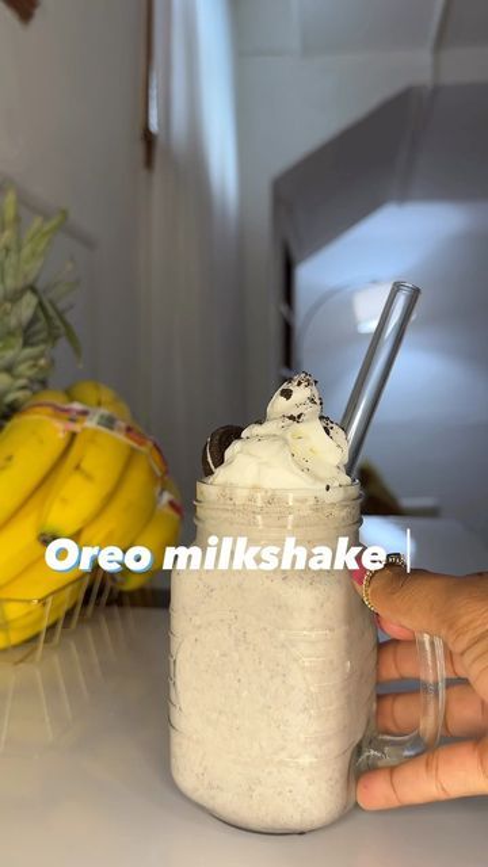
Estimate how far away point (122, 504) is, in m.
0.634
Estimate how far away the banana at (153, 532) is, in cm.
69.4
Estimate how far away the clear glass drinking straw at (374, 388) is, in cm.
45.5
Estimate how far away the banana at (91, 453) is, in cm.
58.7
